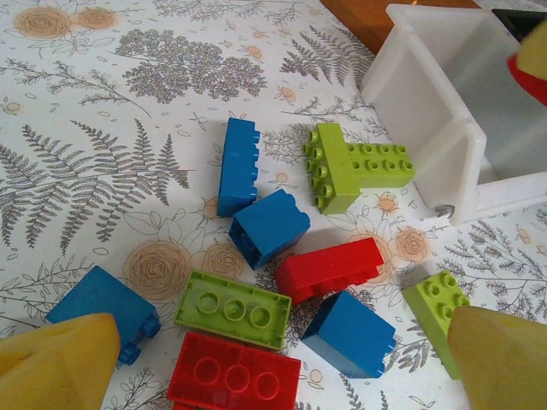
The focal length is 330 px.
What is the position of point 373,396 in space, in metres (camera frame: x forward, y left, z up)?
(0.202, -0.059, -0.117)

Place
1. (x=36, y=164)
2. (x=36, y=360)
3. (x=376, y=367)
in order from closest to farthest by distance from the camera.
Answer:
(x=36, y=360)
(x=376, y=367)
(x=36, y=164)

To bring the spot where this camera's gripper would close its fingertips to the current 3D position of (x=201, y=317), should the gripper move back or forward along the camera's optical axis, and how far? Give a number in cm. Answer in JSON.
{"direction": "forward", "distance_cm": 9.8}

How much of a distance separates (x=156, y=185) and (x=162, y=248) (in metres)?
0.047

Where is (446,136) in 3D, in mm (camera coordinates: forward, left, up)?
(244, -125, 51)

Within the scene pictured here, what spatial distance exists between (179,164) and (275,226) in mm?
92

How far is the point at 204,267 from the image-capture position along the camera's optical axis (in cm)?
21.5

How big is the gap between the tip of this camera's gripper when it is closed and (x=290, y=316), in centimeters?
12.5

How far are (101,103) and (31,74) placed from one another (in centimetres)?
5.6

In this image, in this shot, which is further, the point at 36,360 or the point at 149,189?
the point at 149,189

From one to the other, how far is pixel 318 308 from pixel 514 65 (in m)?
0.204

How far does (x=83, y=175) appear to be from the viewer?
0.734 feet

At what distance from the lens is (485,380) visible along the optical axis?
79mm

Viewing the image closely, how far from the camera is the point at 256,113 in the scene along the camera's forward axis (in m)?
0.287

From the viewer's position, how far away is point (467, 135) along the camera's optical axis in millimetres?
228

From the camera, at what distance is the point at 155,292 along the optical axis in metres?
0.200

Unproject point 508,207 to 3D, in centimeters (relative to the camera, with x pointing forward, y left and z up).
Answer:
(26.2, -18.5, -0.2)

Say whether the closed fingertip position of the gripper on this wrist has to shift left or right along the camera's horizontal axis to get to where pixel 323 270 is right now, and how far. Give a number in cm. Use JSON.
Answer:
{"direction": "right", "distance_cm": 2.6}

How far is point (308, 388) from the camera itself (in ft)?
0.643

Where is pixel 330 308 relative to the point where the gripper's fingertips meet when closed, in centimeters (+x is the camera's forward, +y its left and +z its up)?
(9.9, -2.9, -2.5)

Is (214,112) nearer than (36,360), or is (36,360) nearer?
(36,360)

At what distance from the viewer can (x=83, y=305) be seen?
6.30 inches

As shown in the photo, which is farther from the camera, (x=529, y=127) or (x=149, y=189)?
(x=529, y=127)

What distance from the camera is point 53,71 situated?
257 mm

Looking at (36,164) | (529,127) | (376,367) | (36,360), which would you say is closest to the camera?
(36,360)

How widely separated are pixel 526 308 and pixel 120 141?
33.7 cm

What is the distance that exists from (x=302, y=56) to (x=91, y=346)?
32.4cm
